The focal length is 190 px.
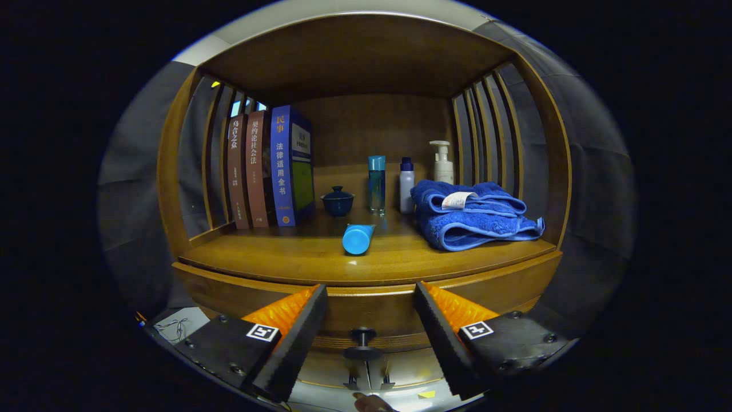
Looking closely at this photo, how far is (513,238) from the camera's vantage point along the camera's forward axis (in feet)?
0.658

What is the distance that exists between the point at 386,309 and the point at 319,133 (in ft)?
1.617

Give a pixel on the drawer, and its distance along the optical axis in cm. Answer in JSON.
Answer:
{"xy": [366, 311], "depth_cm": 13.9}

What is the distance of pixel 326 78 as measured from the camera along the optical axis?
315 millimetres

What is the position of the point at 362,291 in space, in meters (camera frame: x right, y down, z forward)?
(-0.006, 0.074, 0.142)

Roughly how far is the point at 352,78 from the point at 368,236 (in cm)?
41.5

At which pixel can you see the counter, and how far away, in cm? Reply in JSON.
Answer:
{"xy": [274, 257], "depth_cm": 20.2}

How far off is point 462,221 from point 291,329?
0.201 metres

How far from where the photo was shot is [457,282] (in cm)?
14.2

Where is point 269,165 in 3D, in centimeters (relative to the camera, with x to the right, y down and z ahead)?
(-20.4, -11.3, 32.9)

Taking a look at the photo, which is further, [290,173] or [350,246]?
[290,173]

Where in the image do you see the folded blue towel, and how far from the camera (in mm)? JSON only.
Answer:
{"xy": [477, 218], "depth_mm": 200}

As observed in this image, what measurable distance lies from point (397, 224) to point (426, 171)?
24.0 centimetres

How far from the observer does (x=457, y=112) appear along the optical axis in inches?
16.19

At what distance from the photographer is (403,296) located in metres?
0.137

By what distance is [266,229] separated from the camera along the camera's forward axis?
0.319m

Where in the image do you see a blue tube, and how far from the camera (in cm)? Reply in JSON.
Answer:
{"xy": [358, 238], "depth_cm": 20.6}

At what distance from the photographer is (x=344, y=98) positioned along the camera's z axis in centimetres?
42.9

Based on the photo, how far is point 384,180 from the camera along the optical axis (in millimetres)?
401

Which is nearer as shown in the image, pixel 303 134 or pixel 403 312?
pixel 403 312

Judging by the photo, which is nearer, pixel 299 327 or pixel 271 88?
pixel 299 327
